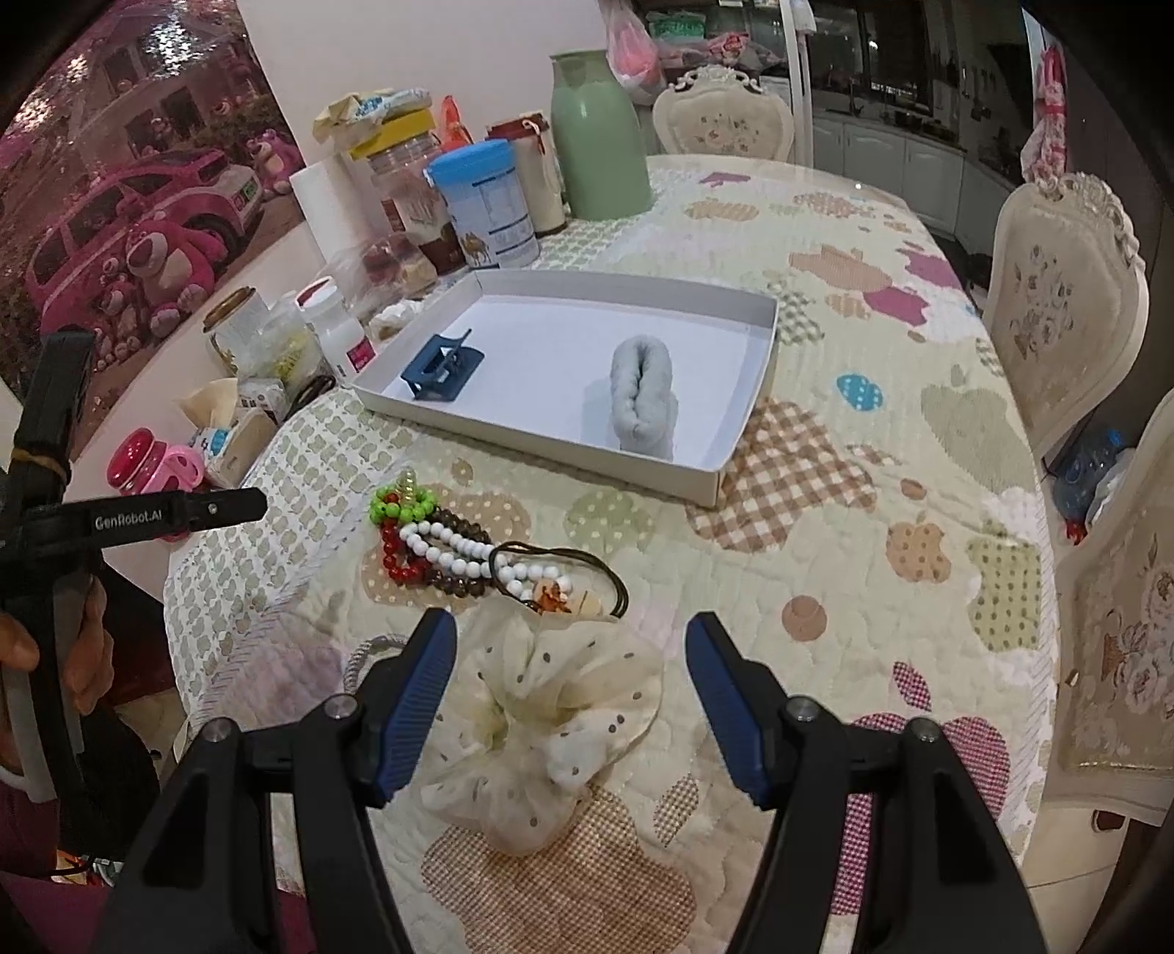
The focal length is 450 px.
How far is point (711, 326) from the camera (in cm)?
36.0
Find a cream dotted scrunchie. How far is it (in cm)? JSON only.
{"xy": [544, 727], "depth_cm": 18.4}
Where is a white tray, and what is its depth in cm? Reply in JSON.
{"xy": [573, 445], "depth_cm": 27.2}
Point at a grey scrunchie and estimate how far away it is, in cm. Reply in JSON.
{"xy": [643, 390], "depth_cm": 26.6}
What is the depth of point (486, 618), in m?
0.22
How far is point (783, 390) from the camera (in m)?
0.30
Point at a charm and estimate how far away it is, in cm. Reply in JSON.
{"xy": [554, 599], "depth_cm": 23.3}
